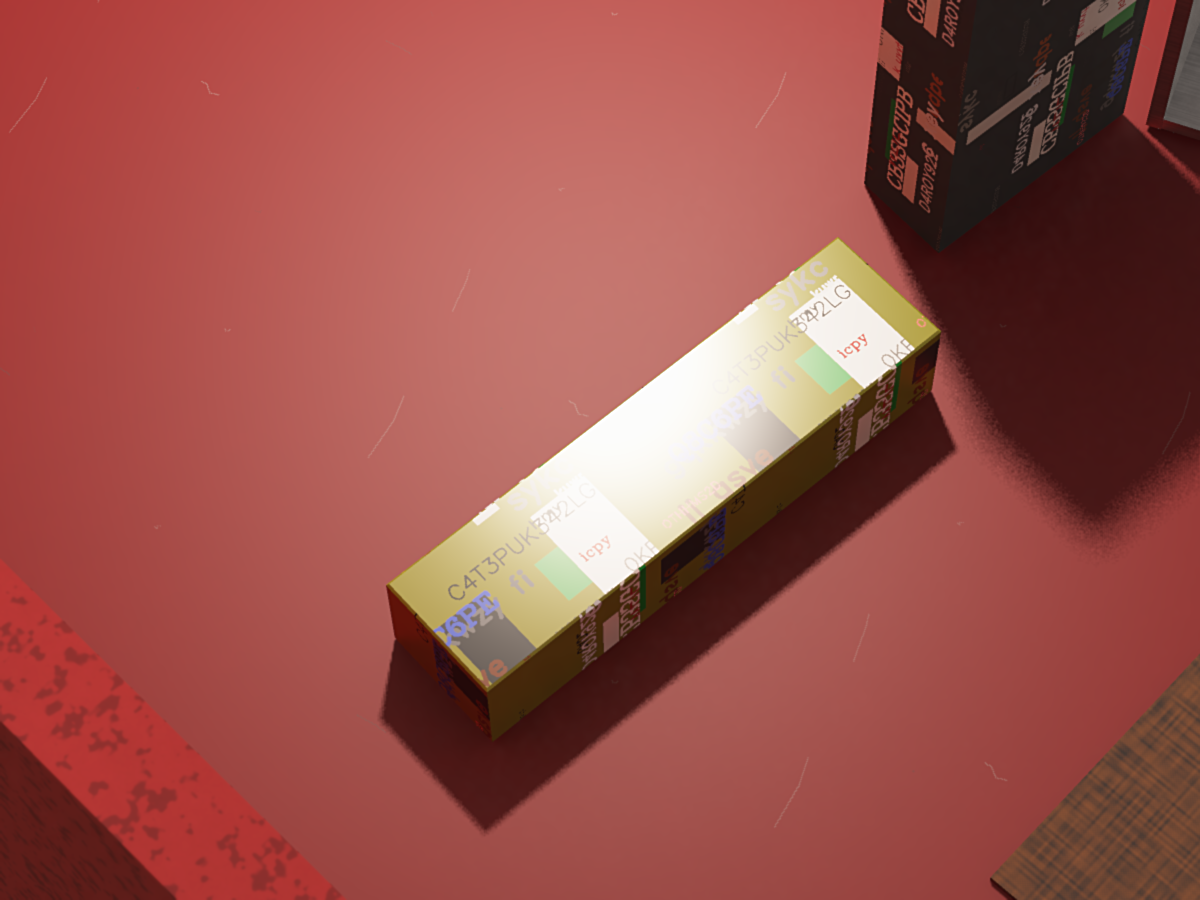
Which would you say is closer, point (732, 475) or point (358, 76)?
point (732, 475)

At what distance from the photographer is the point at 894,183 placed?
3.420 feet

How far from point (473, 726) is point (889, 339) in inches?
7.07

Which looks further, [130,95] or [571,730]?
[130,95]

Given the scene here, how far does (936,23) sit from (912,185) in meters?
0.090

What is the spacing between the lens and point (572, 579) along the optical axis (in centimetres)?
94.8

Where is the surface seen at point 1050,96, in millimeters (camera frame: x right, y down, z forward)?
(147, -116, 1017)

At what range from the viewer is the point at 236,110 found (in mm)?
1080

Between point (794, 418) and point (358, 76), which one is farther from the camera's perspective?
point (358, 76)

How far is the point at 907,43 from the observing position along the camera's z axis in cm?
97.6

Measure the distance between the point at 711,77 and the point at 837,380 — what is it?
15.4 centimetres

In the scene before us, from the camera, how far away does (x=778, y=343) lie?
0.987m

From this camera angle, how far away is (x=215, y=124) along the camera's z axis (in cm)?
107.8

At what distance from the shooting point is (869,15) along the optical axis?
1.096 metres

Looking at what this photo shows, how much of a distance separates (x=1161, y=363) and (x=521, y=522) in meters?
0.226

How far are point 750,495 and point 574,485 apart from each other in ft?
0.182

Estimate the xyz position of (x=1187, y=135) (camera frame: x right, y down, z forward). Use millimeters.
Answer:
(201, -108, 1066)

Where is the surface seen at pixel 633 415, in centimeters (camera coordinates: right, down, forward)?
(1.0, -1.1, 97.5)

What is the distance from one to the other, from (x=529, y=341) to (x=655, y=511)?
0.102 meters

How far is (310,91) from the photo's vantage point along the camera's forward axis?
3.556 ft

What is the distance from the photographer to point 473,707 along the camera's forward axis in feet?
3.136
